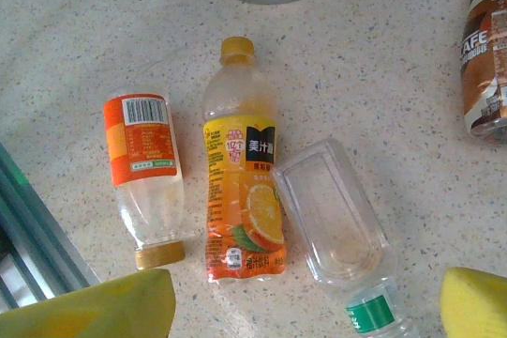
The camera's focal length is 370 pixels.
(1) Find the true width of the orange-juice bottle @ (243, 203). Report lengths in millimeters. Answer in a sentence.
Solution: The orange-juice bottle @ (243, 203) has a width of 54 mm.
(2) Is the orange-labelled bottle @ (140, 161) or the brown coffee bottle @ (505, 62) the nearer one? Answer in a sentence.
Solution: Depth-wise, of the orange-labelled bottle @ (140, 161) and the brown coffee bottle @ (505, 62), the nearer is the brown coffee bottle.
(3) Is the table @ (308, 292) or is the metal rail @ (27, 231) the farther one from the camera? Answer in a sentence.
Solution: Ranking the table @ (308, 292) and the metal rail @ (27, 231) by depth, the farther comes out as the metal rail.
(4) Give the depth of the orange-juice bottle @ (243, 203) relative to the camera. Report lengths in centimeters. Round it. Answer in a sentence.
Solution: The orange-juice bottle @ (243, 203) lies at roughly 27 cm from the camera.
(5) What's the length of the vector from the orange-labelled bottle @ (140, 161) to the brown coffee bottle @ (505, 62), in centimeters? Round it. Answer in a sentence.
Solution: Between the orange-labelled bottle @ (140, 161) and the brown coffee bottle @ (505, 62), the distance is 29 cm.
